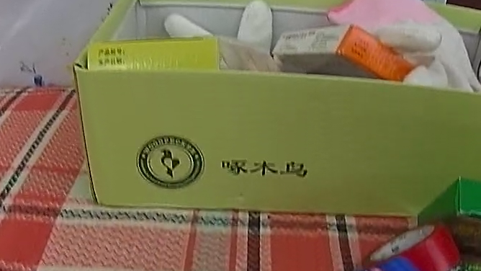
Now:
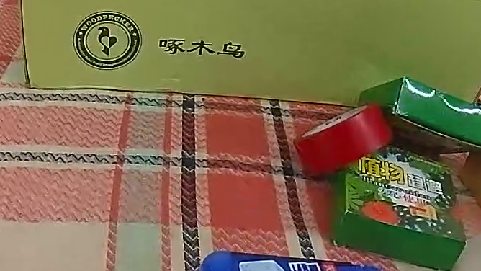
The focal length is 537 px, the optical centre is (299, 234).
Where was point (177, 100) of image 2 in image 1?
[242, 219]
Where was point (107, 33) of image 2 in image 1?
[170, 155]
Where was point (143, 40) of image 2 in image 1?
[206, 162]
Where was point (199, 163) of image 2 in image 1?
out of view
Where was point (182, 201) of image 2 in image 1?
out of view
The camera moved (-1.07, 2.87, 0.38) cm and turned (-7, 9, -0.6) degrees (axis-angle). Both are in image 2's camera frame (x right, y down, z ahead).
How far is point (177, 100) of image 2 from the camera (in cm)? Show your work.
Same point in image 1: (242, 219)
Lens distortion: too large to triangulate
Estimated depth ≈ 28.4 cm
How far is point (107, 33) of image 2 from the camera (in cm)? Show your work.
Same point in image 1: (170, 155)
Lens distortion: too large to triangulate
Estimated depth ≈ 24.9 cm
